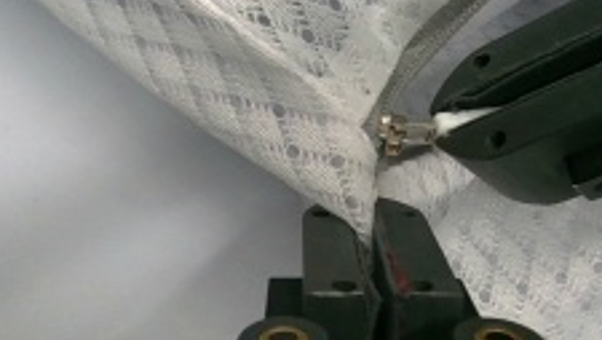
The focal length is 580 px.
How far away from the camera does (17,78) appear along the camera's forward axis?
0.441 feet

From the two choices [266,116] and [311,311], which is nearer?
[311,311]

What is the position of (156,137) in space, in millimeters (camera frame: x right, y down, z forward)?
(-33, -7, 134)

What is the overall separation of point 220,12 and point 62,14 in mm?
31

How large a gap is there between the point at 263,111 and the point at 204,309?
5.2 centimetres

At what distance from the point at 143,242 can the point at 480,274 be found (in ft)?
0.236

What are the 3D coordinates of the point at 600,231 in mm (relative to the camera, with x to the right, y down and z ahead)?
(71, 15, 136)

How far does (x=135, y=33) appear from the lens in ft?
0.298

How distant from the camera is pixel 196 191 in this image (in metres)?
0.130

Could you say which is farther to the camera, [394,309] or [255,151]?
[255,151]

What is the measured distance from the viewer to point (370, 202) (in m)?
0.086

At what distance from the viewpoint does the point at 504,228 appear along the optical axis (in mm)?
124

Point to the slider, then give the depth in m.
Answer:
(394,137), 0.099 m

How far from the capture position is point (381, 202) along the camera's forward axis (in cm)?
8.8

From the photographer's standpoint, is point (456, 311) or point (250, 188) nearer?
point (456, 311)

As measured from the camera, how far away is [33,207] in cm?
12.3

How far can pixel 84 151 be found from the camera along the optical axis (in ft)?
0.425

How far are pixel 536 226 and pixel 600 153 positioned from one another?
4.3cm
